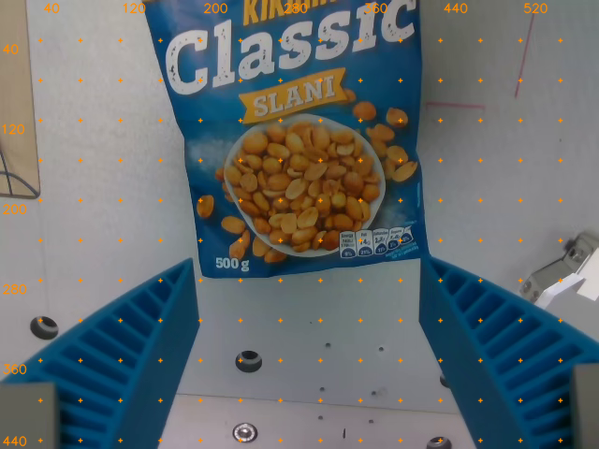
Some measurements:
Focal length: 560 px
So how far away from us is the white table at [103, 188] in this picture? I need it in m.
0.341 m
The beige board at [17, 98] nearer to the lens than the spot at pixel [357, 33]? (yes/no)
no
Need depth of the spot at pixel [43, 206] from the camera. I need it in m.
0.346 m
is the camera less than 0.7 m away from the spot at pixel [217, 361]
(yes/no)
yes
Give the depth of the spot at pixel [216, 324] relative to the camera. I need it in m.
0.377 m
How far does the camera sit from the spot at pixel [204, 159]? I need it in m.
0.309 m
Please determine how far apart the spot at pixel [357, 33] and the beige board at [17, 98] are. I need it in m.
0.193 m
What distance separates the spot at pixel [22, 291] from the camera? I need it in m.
0.370 m
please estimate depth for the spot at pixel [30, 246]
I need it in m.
0.357 m
